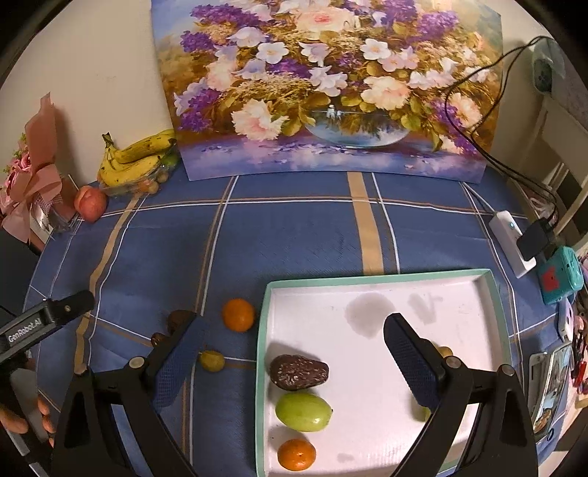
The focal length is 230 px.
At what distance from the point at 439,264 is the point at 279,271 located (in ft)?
0.687

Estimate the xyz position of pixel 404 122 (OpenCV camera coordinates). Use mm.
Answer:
(178, -205, 283)

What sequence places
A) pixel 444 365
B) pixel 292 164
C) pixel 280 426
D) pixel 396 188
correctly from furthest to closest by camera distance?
1. pixel 292 164
2. pixel 396 188
3. pixel 280 426
4. pixel 444 365

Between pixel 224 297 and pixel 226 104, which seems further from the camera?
pixel 226 104

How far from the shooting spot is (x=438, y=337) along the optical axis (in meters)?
0.207

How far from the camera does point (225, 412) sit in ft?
0.610

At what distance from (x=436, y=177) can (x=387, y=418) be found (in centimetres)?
39.5

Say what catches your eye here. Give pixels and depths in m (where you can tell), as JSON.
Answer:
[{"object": "dark brown fruit", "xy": [298, 371], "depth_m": 0.182}, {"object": "teal box", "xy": [560, 279]}, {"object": "green fruit", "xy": [303, 411], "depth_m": 0.156}, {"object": "small orange", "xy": [296, 455]}, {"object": "power strip", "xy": [513, 242]}, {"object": "flower painting", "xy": [327, 88], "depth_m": 0.262}]

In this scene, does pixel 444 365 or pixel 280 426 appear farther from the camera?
pixel 280 426

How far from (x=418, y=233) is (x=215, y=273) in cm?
28.0

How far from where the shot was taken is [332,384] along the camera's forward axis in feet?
0.644

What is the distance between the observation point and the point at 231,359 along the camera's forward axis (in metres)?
0.219

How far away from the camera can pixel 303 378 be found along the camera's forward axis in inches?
7.11

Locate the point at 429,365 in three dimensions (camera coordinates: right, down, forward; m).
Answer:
(0.050, 0.042, 0.064)

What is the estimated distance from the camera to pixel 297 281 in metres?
0.232

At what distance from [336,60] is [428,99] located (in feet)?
0.513

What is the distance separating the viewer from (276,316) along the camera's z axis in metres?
0.240

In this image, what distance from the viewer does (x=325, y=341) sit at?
0.222 meters
